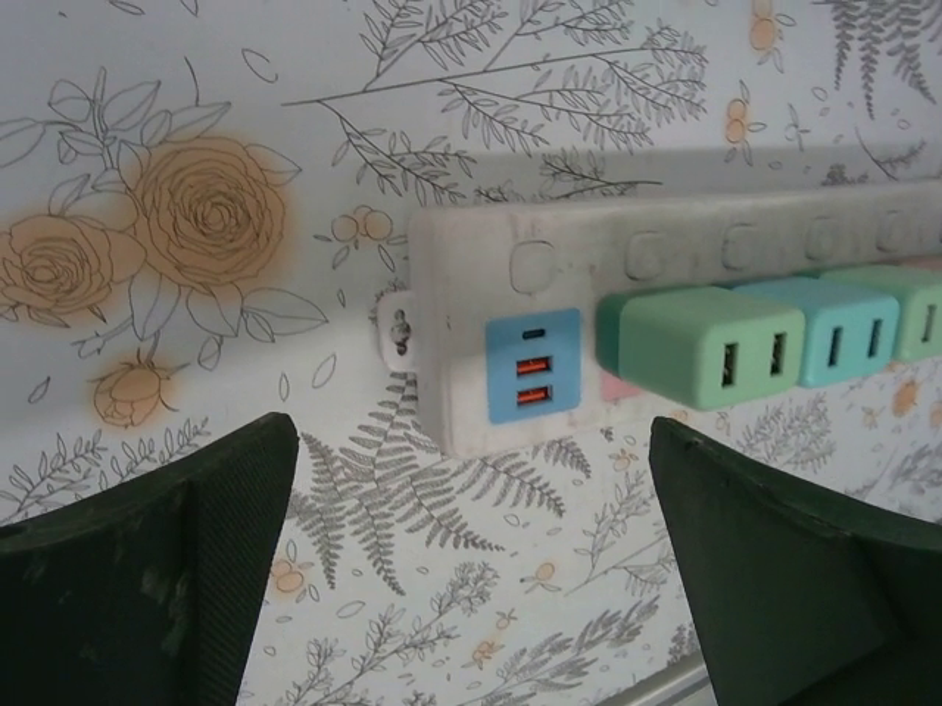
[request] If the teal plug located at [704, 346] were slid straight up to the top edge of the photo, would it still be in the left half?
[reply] no
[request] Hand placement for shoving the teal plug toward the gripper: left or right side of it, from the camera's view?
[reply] right
